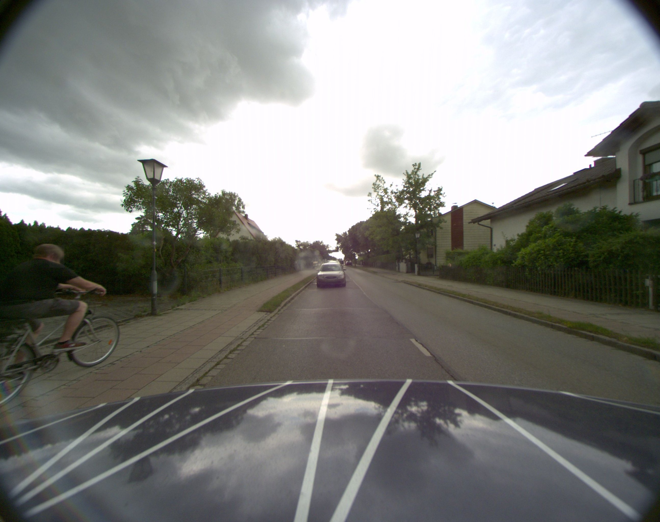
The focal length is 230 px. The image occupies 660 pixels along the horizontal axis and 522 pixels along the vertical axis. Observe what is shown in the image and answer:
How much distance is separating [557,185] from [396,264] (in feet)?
55.3

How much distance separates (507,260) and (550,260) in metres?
2.72

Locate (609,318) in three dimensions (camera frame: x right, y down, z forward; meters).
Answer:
(6.85, 1.36, 5.71)

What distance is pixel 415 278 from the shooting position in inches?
785

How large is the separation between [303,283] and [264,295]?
5.23m

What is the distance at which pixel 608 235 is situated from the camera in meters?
8.44

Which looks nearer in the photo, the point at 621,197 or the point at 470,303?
the point at 470,303

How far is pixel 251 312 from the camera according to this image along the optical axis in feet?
24.2

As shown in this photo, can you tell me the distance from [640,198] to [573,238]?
358 cm

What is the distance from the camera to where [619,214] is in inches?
358

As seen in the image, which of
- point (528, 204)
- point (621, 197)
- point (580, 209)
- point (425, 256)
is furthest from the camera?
point (425, 256)

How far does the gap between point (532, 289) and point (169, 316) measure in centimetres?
1306

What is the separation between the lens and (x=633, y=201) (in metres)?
9.39

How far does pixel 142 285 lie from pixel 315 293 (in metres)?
7.39

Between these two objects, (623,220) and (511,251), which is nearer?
(623,220)

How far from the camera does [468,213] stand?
28.5m

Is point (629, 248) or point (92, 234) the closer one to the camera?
point (629, 248)

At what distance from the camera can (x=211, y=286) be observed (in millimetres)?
10269

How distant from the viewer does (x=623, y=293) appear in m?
6.31

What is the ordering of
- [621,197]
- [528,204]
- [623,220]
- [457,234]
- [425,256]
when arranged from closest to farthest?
[623,220] < [621,197] < [528,204] < [457,234] < [425,256]

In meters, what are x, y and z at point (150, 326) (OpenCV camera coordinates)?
(-4.54, 1.58, 5.82)

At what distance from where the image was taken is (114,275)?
9.17 m

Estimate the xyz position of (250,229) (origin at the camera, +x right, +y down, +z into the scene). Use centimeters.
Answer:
(-1305, -545, 3730)
